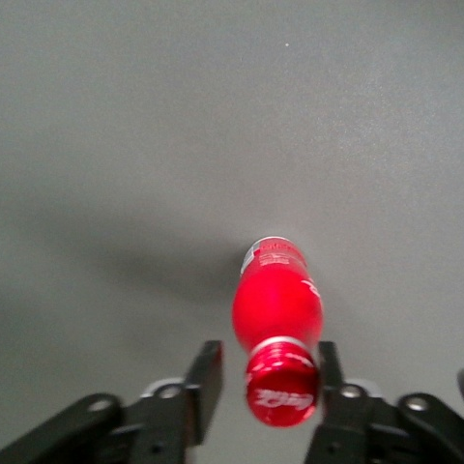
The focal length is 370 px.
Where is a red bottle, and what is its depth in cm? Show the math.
Position in the image: (276, 304)
Edges: (237, 336), (321, 327)
Span in pixels = √((321 − 237)² + (336 − 327)²) = 84 px
Physical span ≈ 3.9 cm
Depth = focal length × physical span / span in pixels = 370 × 3.9 / 84 = 17.2 cm
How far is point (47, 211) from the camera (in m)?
0.277
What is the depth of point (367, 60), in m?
0.277
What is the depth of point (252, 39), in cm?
26.8
